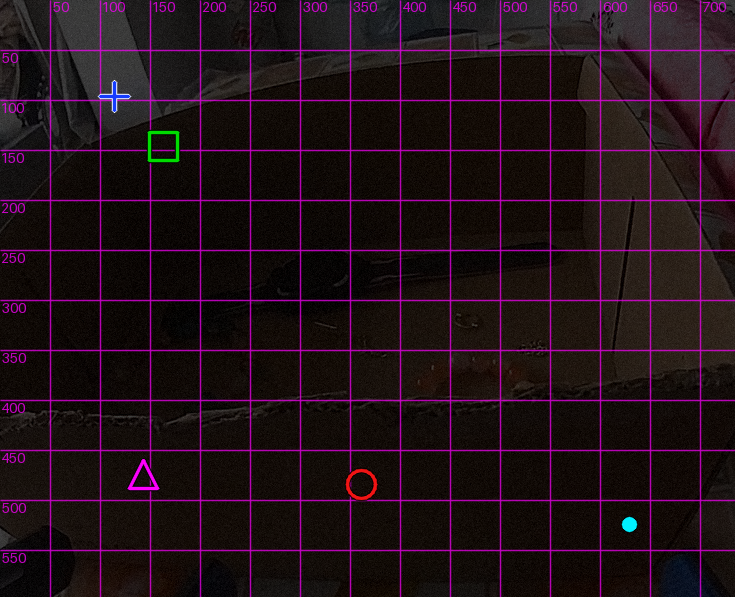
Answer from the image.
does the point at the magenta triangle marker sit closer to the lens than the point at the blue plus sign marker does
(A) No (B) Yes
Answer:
B
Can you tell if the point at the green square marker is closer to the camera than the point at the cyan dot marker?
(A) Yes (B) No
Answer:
B
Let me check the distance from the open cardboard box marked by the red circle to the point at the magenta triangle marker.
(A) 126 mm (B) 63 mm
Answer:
B
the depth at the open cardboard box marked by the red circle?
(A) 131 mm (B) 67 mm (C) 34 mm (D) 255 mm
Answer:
A
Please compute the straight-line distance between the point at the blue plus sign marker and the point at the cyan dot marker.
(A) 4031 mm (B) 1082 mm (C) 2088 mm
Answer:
C
